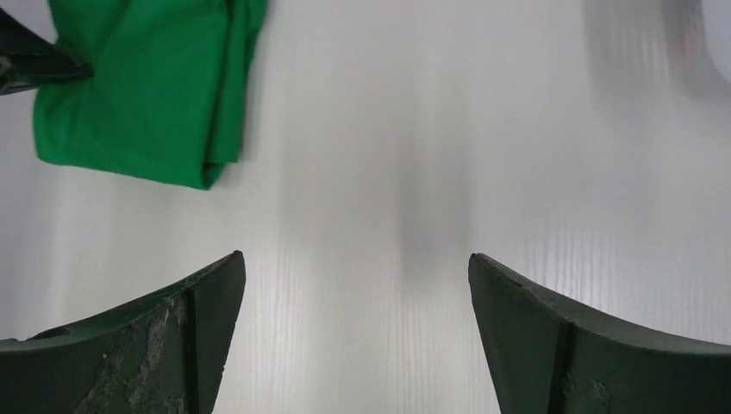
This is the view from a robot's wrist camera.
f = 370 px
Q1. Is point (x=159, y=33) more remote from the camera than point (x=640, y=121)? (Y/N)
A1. Y

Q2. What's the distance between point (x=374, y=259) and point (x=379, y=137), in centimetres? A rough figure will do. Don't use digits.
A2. ten centimetres

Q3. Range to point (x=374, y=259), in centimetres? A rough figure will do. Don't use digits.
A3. thirty-one centimetres

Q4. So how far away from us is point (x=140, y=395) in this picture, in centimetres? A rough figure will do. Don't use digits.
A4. eight centimetres

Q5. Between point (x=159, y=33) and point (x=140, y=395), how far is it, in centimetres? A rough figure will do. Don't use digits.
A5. thirty-eight centimetres

